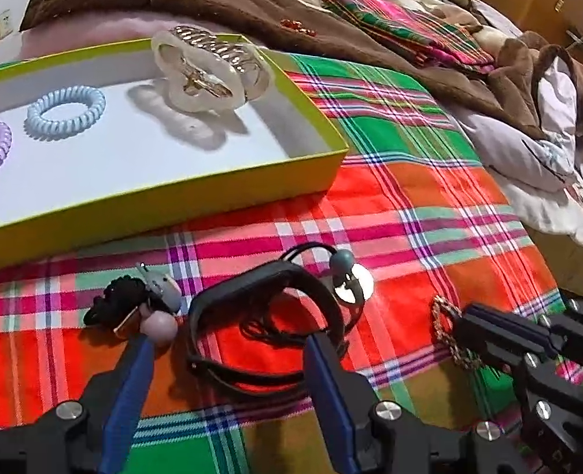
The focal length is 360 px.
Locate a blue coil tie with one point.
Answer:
(65, 113)

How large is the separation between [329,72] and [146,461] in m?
0.331

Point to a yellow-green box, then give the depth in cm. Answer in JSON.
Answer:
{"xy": [93, 222], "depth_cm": 13.4}

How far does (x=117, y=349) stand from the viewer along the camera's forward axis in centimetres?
12.6

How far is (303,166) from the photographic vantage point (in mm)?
179

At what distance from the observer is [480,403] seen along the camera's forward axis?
0.160 meters

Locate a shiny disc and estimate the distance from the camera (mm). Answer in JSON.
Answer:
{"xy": [364, 282], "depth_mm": 175}

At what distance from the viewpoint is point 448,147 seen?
29.6 centimetres

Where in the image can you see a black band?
(261, 343)

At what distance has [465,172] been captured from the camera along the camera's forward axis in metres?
0.282

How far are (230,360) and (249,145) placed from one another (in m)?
0.134

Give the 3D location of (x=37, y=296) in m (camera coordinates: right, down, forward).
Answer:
(-0.109, 0.026, 0.125)

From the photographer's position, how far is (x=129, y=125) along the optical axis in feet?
0.655

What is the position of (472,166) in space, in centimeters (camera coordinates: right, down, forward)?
(16.7, -6.4, 29.0)

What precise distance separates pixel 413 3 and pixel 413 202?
54.73 inches

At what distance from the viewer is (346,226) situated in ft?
0.659

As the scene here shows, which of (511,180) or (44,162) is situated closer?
(44,162)

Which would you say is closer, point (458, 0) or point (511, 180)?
point (511, 180)

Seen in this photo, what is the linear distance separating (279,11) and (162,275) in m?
0.505

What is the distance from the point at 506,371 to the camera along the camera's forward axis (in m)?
0.141

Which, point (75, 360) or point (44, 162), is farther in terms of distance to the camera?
point (44, 162)
